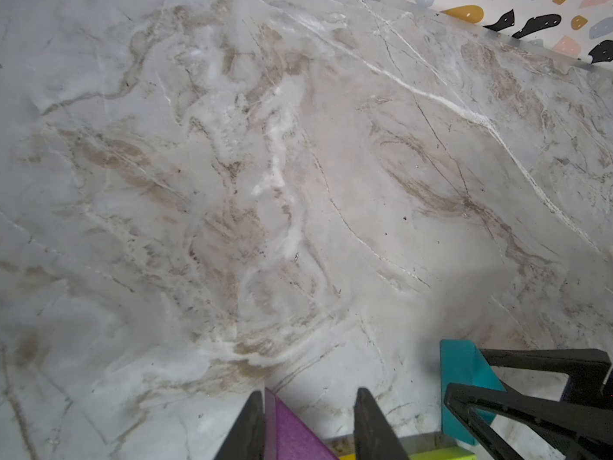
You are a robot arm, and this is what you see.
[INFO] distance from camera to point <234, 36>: 232mm
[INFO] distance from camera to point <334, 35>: 268mm
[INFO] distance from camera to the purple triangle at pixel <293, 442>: 140mm
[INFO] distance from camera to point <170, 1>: 222mm
